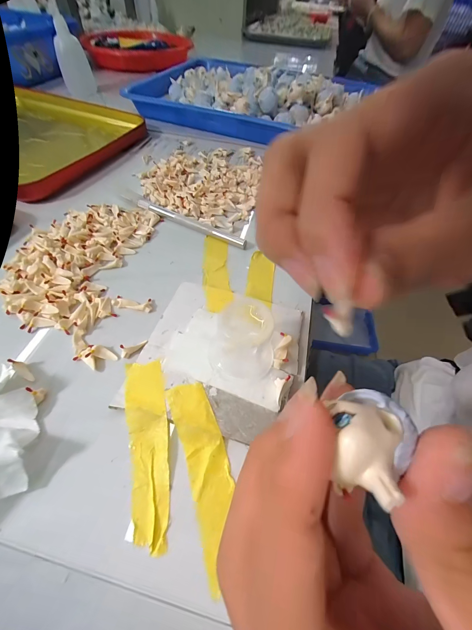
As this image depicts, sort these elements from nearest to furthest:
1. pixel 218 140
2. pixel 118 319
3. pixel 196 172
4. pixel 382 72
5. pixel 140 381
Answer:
1. pixel 140 381
2. pixel 118 319
3. pixel 196 172
4. pixel 218 140
5. pixel 382 72

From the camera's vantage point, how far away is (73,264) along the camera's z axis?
0.607ft

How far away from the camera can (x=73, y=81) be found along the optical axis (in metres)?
0.397

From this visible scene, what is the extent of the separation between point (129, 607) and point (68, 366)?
0.111m

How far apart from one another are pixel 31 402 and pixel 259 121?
1.146 feet

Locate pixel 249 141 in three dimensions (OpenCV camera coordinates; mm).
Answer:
(18, -226, 335)

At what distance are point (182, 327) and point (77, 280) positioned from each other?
86 mm

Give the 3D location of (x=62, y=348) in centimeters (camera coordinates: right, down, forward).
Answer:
(-10.5, 2.0, 15.5)

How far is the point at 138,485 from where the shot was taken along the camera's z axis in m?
0.119

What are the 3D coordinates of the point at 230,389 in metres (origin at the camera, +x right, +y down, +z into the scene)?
(-0.003, 0.041, 0.140)

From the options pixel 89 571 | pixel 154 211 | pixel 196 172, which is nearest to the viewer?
pixel 89 571

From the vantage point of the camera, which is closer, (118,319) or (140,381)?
(140,381)

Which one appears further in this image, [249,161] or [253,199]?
[249,161]

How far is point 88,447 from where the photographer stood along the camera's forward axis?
0.127 meters

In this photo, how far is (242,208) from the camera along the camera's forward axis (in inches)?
9.74

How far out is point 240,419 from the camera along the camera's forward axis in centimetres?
13.4

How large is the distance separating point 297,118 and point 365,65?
1.059 metres

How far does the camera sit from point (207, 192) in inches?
10.01

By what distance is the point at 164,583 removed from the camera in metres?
0.100

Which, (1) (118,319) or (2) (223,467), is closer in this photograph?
(2) (223,467)

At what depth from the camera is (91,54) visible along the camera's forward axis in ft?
1.568

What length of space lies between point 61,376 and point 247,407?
10.6cm

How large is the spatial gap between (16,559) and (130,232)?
20.2 cm
